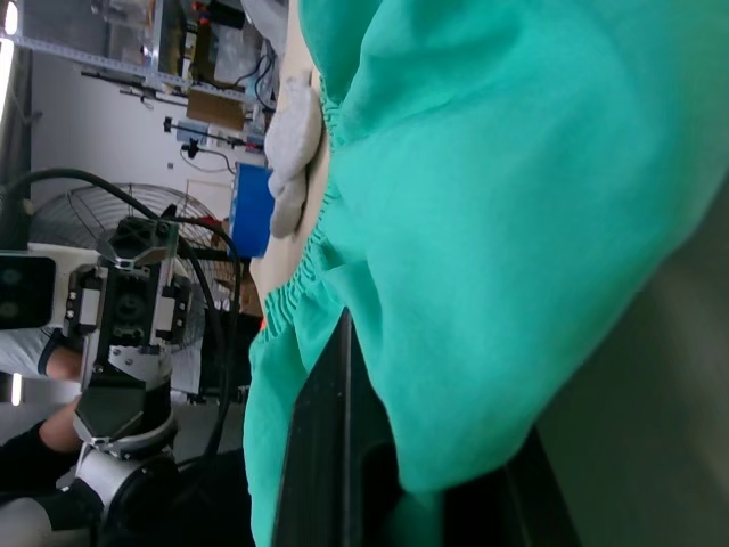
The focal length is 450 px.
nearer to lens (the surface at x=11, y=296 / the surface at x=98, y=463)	the surface at x=11, y=296
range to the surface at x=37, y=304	27.2cm
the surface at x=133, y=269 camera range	28.1cm
